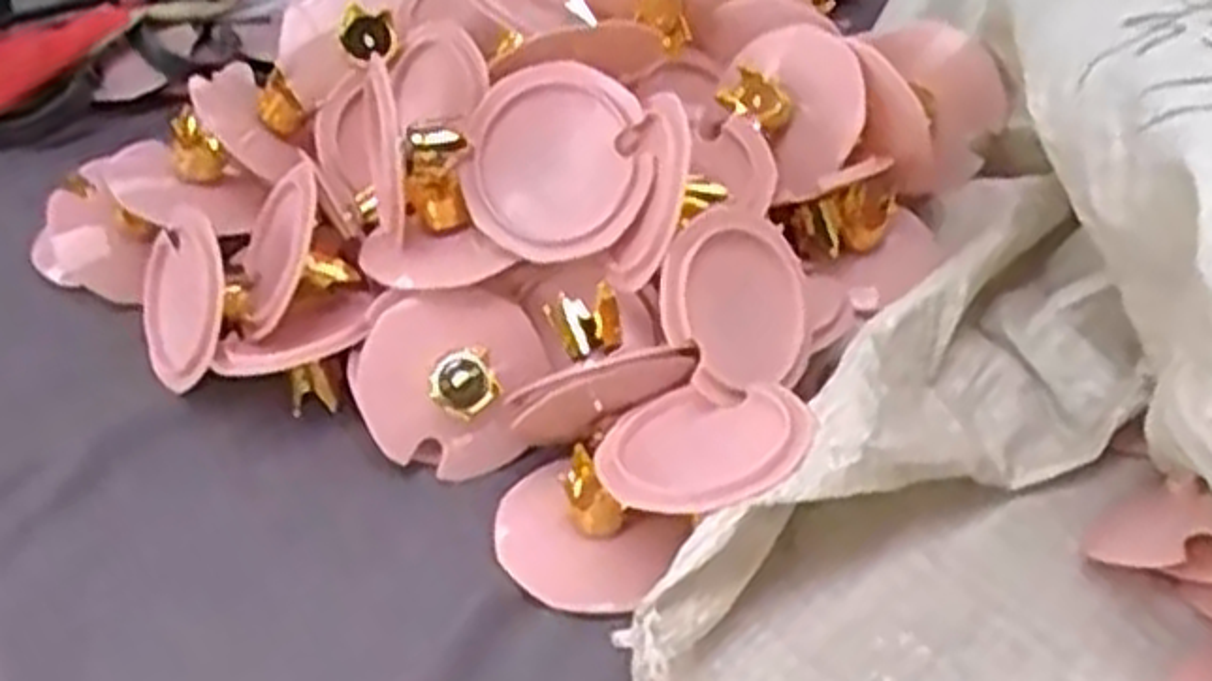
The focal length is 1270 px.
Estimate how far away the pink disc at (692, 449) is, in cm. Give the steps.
Endpoints: (597, 447), (809, 447)
True size ≈ 7.5 cm
Size in the image = 809 - 597 = 212 px
Depth = focal length * true size / size in the image = 1270 * 7.5 / 212 = 44.9 cm
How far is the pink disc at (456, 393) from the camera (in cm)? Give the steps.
Endpoints: (347, 370), (551, 370)
True size ≈ 8.2 cm
Size in the image = 551 - 347 = 204 px
Depth = focal length * true size / size in the image = 1270 * 8.2 / 204 = 51.0 cm
